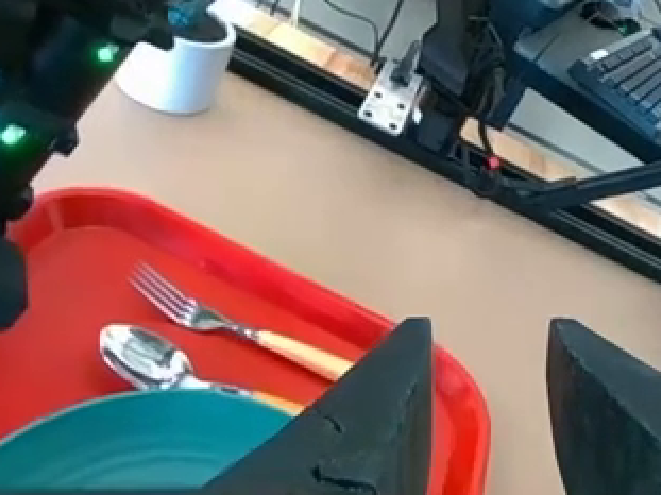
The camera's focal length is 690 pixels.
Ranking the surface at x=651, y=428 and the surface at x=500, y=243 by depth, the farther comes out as the surface at x=500, y=243.
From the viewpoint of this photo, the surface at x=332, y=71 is 94.2 cm away.
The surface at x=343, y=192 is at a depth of 74.7 cm.
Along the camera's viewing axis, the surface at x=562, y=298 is 74.0 cm out.
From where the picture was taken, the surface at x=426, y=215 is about 77.0 cm away.
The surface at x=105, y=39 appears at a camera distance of 33.8 cm.
